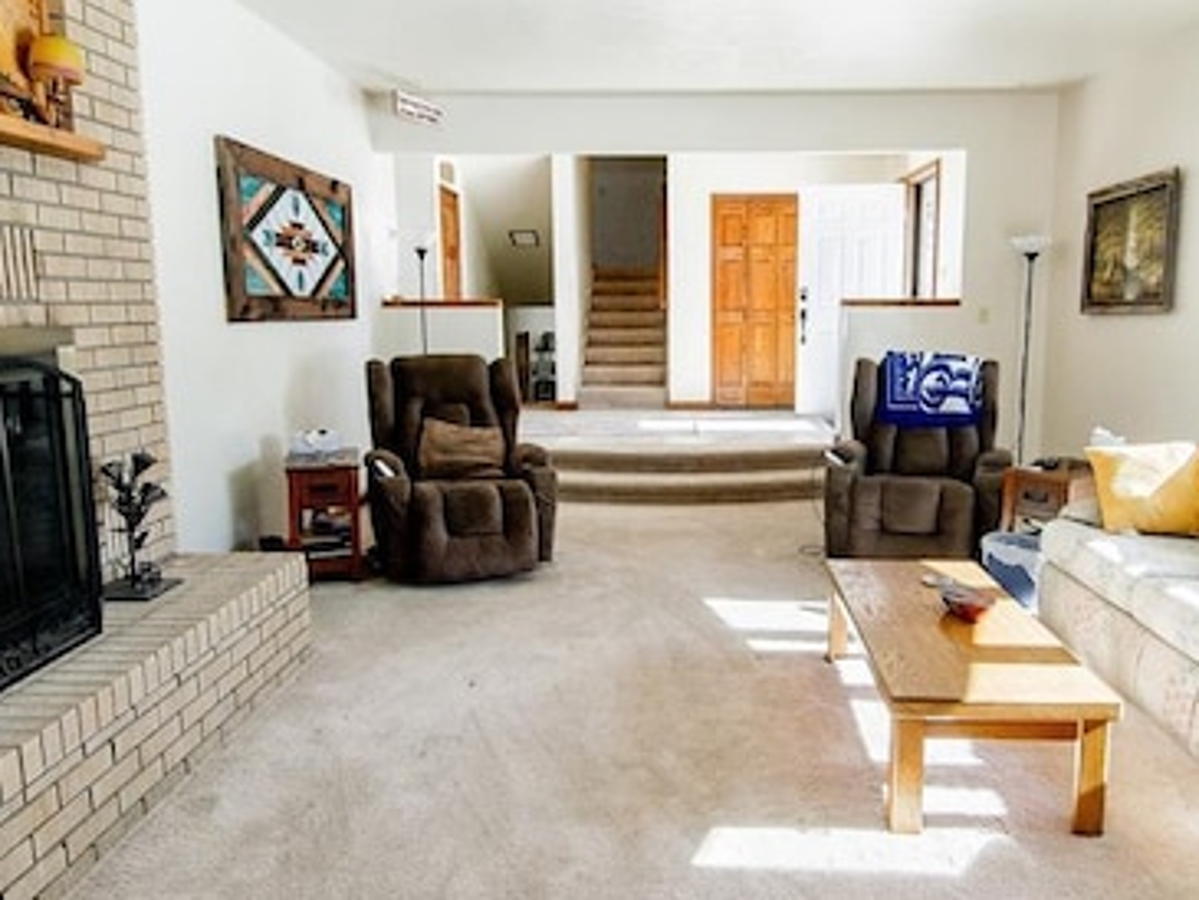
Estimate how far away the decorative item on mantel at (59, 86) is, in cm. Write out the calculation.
Endpoints: (55, 32), (55, 126)
Actual size ≈ 26.1 cm
Apparent size = 126 - 32 = 94 px
Focal length ≈ 920 px
Depth = focal length * actual size / apparent size = 920 * 26.1 / 94 = 255.4 cm
